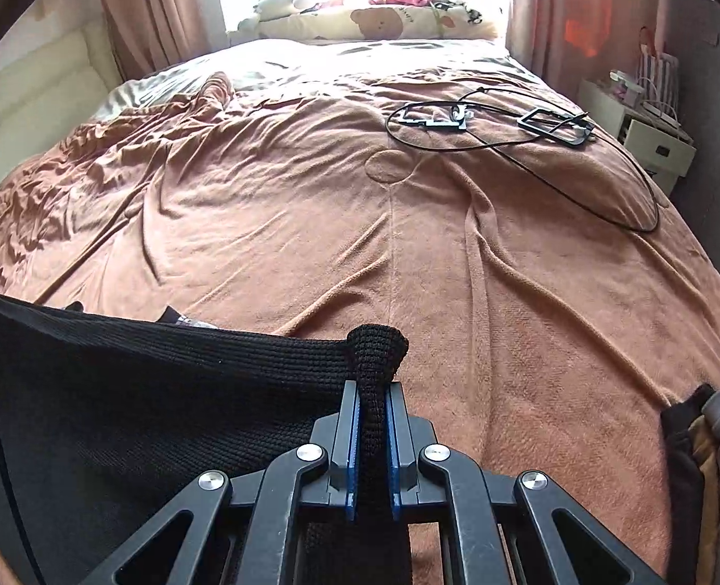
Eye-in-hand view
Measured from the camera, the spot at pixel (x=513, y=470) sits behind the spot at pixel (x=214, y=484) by 3.0 inches.
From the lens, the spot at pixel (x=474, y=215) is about 10.4 inches away.
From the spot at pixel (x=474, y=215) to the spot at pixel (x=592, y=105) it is 48.3 inches.
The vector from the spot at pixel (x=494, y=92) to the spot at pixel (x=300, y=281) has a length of 17.3 inches.
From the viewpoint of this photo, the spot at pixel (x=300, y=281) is 9.3 inches away.
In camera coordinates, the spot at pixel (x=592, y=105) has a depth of 35.3 inches.
